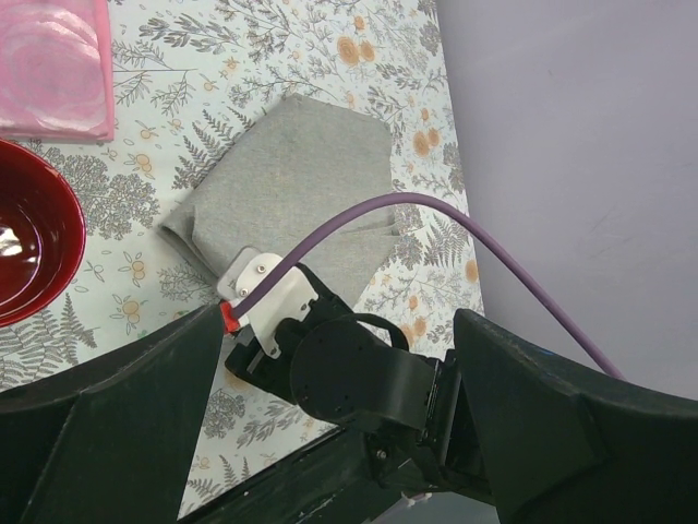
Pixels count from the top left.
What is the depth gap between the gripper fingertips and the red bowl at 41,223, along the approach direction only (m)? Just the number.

0.136

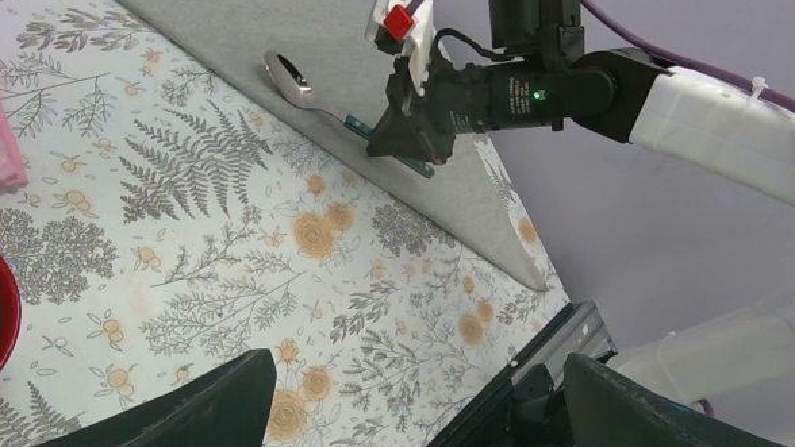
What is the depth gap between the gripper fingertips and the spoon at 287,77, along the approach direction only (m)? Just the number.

0.410

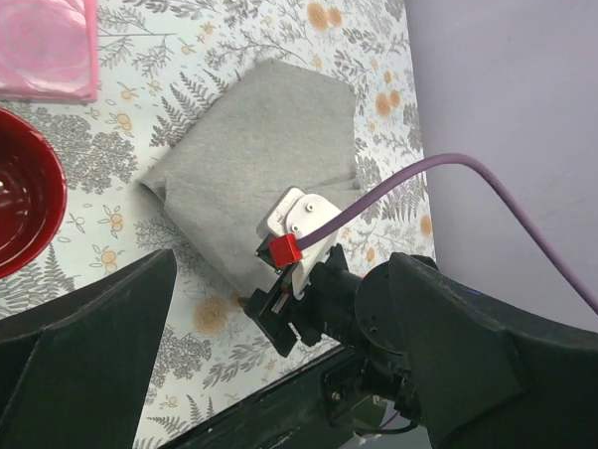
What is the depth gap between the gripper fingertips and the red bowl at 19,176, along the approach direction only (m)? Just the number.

0.134

